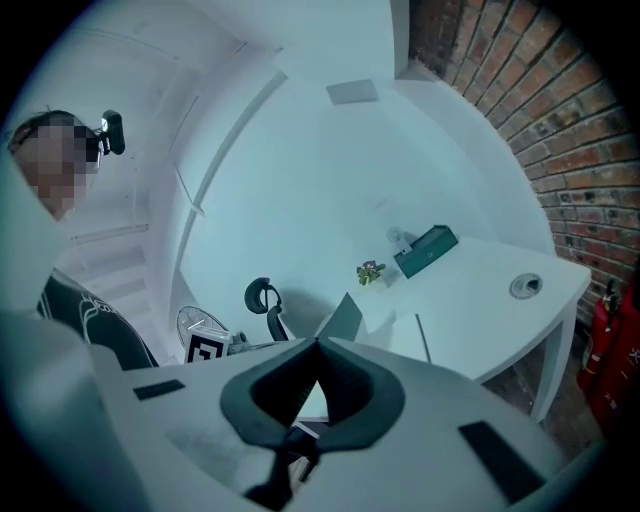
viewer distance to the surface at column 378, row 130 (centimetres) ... 54.6
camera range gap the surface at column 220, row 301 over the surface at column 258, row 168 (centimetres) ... 42.9
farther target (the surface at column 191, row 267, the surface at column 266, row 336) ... surface at column 191, row 267
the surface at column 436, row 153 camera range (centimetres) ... 47.2
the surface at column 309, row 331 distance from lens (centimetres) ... 92.3
